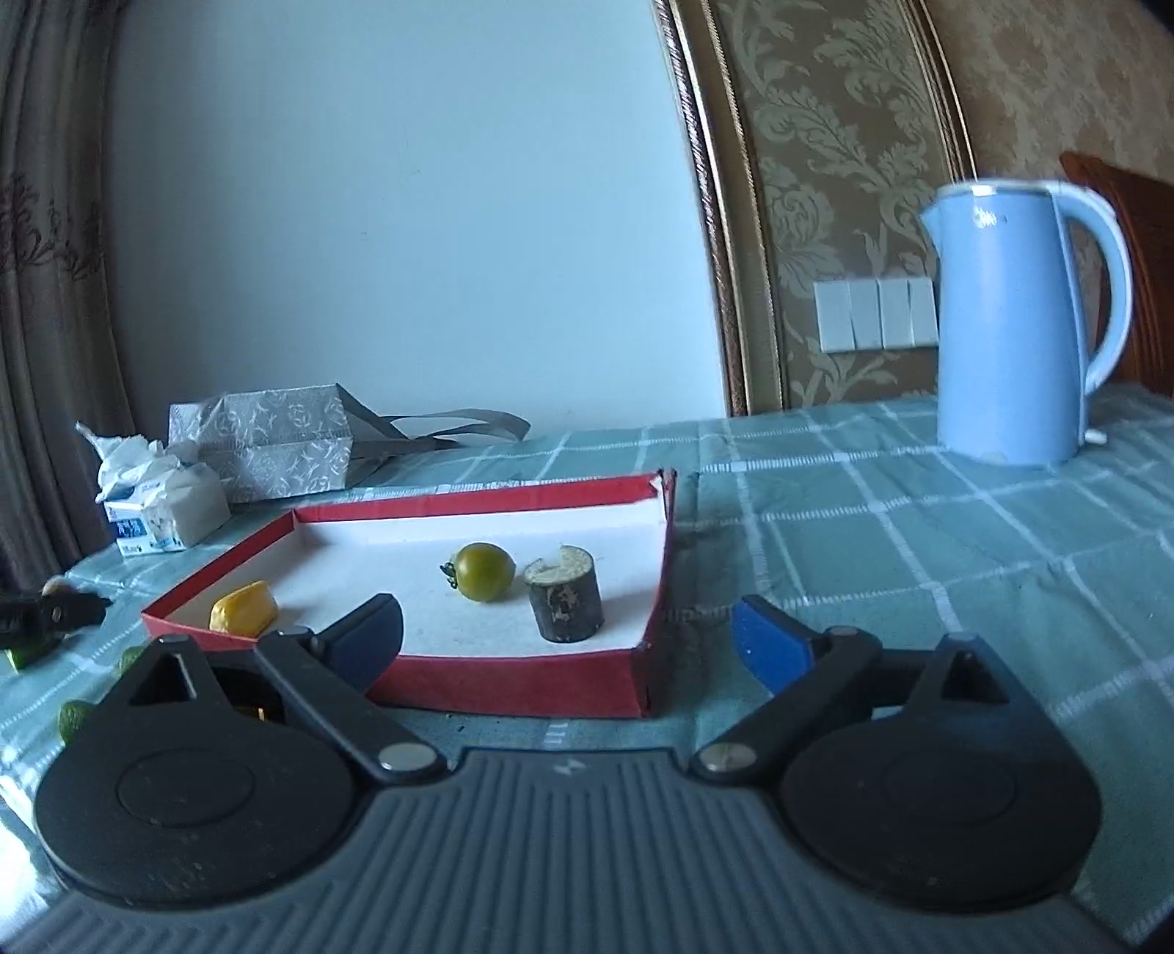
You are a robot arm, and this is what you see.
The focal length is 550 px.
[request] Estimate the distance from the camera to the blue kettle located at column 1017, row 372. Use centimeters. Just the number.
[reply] 32.2
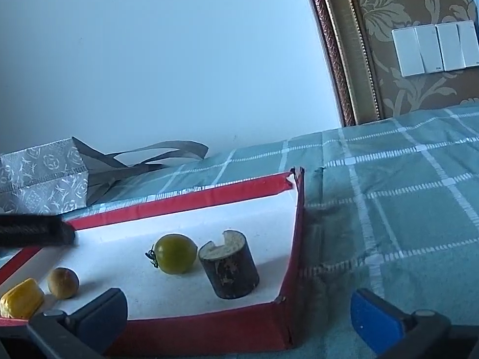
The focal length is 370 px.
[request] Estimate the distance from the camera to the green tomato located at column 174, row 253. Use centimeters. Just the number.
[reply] 28.6
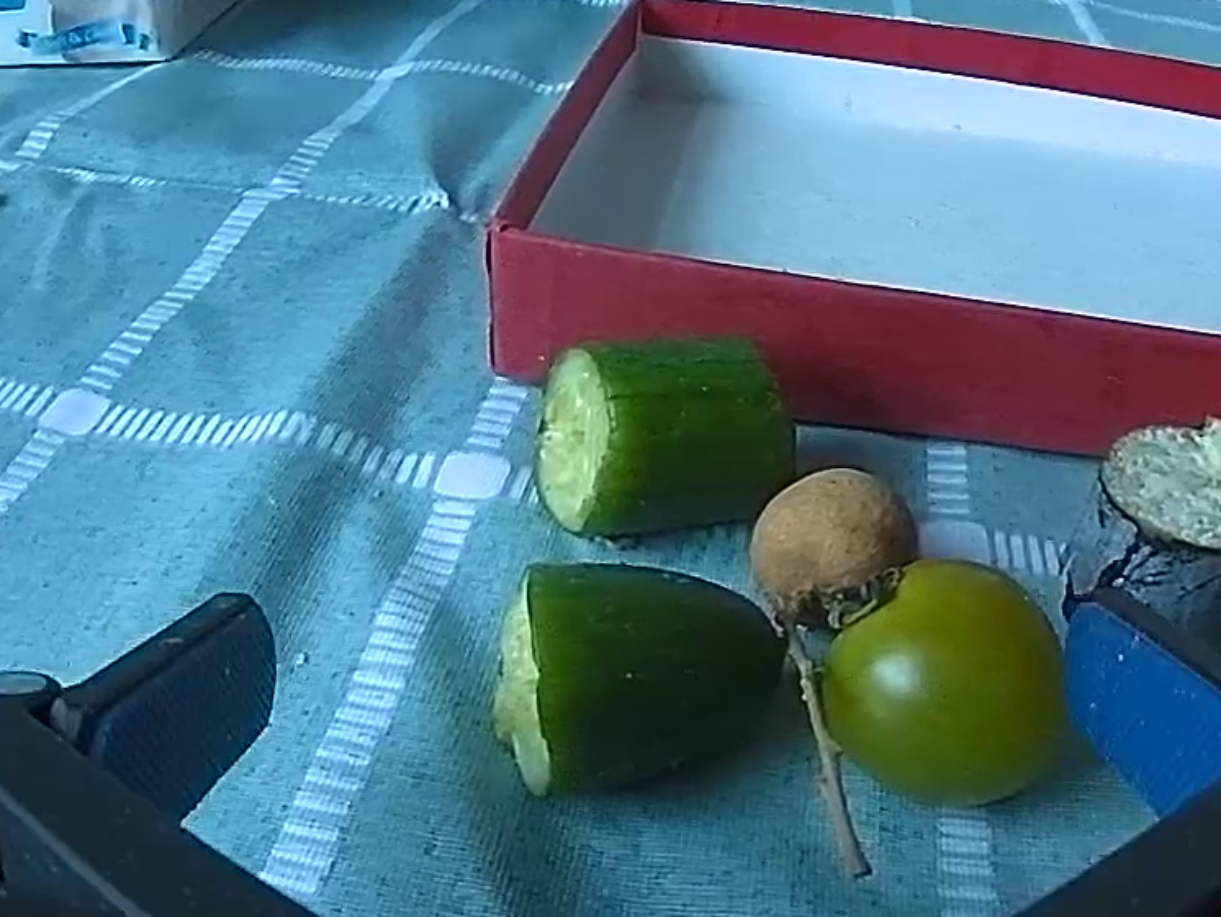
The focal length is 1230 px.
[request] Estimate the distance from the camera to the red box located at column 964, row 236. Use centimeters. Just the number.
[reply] 33.0
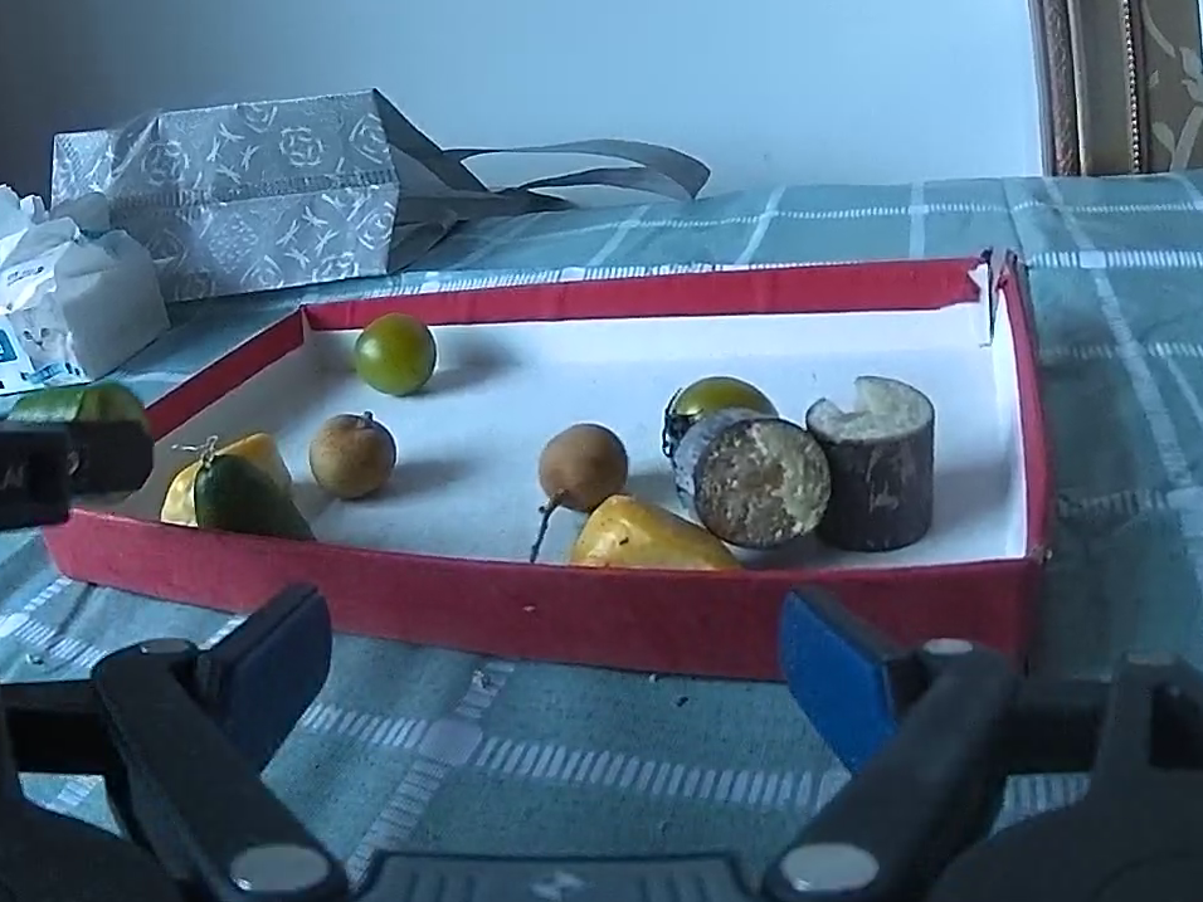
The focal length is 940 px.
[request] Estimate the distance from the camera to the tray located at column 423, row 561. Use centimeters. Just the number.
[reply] 21.8
